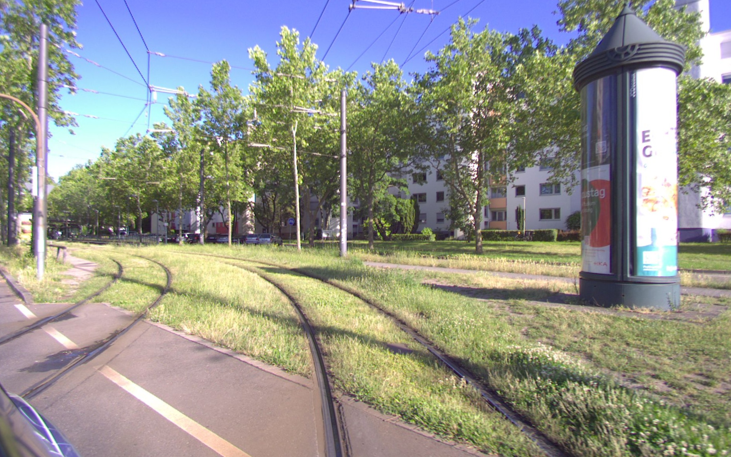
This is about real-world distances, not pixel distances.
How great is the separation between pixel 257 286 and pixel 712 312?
332 inches

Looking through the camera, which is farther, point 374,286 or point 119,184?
point 119,184

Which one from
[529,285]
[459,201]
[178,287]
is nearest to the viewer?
[529,285]

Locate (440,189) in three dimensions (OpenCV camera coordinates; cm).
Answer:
(993, -505, 5299)

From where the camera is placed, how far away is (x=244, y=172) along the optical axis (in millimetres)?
59735

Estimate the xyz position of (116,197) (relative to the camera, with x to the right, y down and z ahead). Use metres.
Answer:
(-36.04, -4.42, 56.81)

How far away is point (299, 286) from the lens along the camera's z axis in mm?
9366

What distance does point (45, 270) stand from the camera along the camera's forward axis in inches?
442

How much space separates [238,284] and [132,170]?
42.6 meters

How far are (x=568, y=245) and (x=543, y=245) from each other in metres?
1.67

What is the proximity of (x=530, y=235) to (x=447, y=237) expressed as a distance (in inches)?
328

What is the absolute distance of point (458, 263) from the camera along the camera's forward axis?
1512cm

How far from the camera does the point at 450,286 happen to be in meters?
9.07

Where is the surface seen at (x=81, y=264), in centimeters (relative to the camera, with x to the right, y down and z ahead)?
(-1172, 144, 1615)

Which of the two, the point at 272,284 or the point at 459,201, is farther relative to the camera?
the point at 459,201

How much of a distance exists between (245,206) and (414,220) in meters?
30.4

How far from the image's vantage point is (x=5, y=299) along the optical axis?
763 cm

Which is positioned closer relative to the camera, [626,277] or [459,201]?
[626,277]

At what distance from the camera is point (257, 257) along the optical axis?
1869cm

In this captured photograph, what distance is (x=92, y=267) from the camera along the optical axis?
14547 millimetres

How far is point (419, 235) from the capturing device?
161 ft

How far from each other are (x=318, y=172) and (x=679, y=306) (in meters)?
31.1

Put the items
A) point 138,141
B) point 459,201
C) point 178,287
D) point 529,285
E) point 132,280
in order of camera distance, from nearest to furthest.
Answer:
point 529,285
point 178,287
point 132,280
point 459,201
point 138,141
